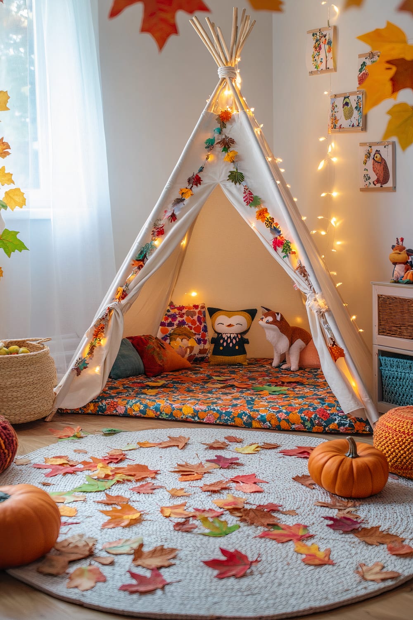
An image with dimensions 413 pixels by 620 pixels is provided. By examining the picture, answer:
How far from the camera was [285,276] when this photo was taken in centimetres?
396

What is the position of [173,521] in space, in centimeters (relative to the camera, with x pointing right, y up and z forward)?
(-11, -72, 203)

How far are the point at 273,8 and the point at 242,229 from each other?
11.3 ft

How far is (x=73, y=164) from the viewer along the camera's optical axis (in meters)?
3.93

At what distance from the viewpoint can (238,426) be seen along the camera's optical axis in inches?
118

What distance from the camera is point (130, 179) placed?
4305mm

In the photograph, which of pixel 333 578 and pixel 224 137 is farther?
pixel 224 137

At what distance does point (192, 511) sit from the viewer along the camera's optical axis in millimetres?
2096

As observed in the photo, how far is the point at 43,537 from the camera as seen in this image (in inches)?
69.2

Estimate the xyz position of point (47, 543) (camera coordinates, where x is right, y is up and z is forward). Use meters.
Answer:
(-0.48, -0.70, 1.78)

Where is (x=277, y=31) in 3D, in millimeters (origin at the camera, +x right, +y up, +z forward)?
(529, 2078, 4410)

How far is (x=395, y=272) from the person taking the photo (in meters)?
3.09

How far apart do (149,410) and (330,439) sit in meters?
0.96

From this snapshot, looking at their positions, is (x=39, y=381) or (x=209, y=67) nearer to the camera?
(x=39, y=381)

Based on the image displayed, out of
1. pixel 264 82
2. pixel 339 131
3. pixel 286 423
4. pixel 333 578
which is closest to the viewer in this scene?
pixel 333 578

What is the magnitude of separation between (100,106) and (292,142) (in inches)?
54.8

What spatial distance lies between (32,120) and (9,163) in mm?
315

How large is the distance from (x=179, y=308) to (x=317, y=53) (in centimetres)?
195

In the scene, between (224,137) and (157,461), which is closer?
(157,461)

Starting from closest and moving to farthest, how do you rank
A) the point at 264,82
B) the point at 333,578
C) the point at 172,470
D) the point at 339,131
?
the point at 333,578 → the point at 172,470 → the point at 339,131 → the point at 264,82

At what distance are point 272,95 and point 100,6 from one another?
1400 mm

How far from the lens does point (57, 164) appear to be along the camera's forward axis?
3.87 m

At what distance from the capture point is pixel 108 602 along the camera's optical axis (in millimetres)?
1582
